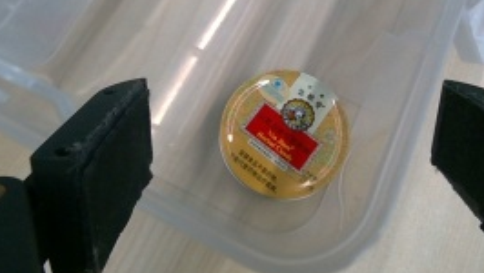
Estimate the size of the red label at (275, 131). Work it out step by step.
True size ≈ 3.7 cm
Endpoints: (254, 114), (308, 157)
Size in pixels = √((308 - 254)² + (157 - 114)²) = 69 px
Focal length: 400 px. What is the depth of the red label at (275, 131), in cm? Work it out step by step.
Distance from the camera = focal length × true size / size in pixels = 400 × 3.7 / 69 = 21.4 cm
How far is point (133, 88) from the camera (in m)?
0.089
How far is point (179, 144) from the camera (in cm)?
23.6
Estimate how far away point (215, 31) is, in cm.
26.0
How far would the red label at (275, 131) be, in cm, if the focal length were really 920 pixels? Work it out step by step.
Distance from the camera = focal length × true size / size in pixels = 920 × 3.7 / 69 = 49.3 cm
